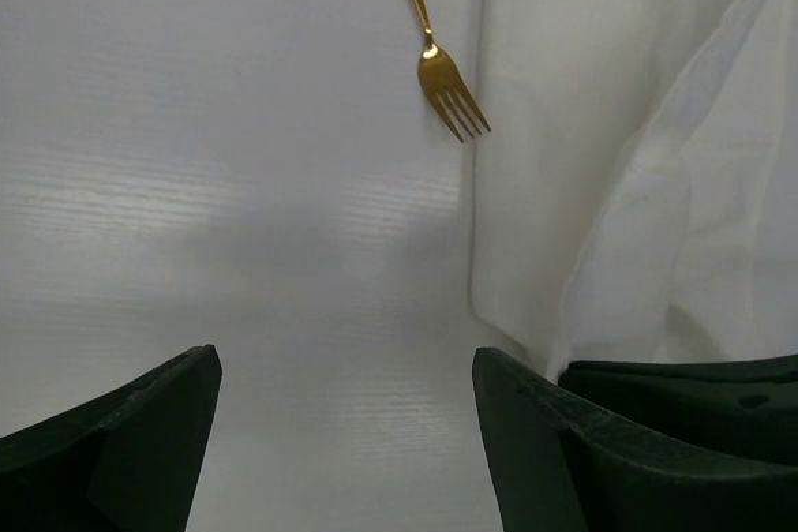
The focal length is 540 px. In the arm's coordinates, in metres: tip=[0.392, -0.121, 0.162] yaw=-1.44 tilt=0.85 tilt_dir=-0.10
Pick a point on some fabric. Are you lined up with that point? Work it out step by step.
Fabric: pixel (636, 82)
Spot straight below the gripper: (285, 311)
Offset right in the image ~ 0.219 m
Offset up in the image ~ 0.138 m
Image right, in the arm's axes = (cos(yaw), sin(yaw)) = (cos(-1.44), sin(-1.44)) = (0.130, -0.991)
Image up, in the arm's axes = (-sin(yaw), cos(yaw)) = (0.991, 0.130)
Move = offset right * image right + offset up * image up = 0.219 * (0.130, -0.991) + 0.138 * (0.991, 0.130) = (0.165, -0.199) m
New position = tip + move = (0.392, -0.121) + (0.165, -0.199) = (0.557, -0.320) m
Distance to move = sqrt(0.165**2 + (-0.199)**2) = 0.259 m
Lined up (within 0.02 m)? 0.259 >= 0.02, so no
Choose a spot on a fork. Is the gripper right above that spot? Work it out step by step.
Fork: pixel (441, 82)
Spot straight below the gripper: (285, 311)
Offset right in the image ~ 0.088 m
Offset up in the image ~ 0.127 m
Image right, in the arm's axes = (cos(yaw), sin(yaw)) = (cos(-1.44), sin(-1.44)) = (0.130, -0.991)
Image up, in the arm's axes = (-sin(yaw), cos(yaw)) = (0.991, 0.130)
Move = offset right * image right + offset up * image up = 0.088 * (0.130, -0.991) + 0.127 * (0.991, 0.130) = (0.137, -0.071) m
New position = tip + move = (0.392, -0.121) + (0.137, -0.071) = (0.529, -0.192) m
Distance to move = sqrt(0.137**2 + (-0.071)**2) = 0.154 m
Lined up (within 0.02 m)? 0.154 >= 0.02, so no
